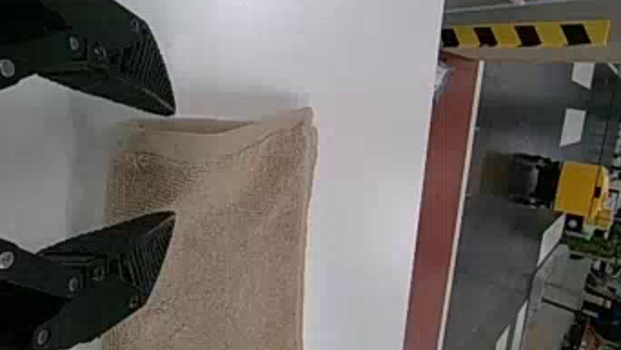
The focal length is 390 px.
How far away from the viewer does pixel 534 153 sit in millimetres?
4667

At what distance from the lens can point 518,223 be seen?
4.685m

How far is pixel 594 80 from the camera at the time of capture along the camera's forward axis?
7.304 m

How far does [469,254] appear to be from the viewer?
3.433 meters

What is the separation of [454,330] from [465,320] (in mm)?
271

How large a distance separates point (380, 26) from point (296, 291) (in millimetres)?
252

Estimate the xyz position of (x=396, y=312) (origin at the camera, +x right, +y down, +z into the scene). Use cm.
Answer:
(11.2, 17.9, 51.4)

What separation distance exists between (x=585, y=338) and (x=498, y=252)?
10.002 metres

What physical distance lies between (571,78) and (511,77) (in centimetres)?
297.3

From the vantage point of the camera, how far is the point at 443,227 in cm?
285.9

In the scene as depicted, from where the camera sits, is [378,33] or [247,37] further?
[378,33]

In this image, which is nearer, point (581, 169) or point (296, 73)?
point (296, 73)

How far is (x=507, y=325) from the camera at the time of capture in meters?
5.211

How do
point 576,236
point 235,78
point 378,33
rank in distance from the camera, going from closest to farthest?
point 235,78, point 378,33, point 576,236

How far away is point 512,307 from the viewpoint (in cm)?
528.7

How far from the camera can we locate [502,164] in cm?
369.0

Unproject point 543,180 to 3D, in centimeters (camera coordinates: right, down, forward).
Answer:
(256.8, 5.9, 429.4)

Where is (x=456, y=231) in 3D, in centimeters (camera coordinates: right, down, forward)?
(113.7, 43.7, 306.5)

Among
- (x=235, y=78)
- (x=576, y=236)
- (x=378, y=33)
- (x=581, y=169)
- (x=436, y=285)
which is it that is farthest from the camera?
(x=576, y=236)

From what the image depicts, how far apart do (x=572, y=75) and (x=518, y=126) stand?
2.603 meters

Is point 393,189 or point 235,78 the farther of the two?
point 393,189

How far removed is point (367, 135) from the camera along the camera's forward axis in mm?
385

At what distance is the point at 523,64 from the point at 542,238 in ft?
11.460
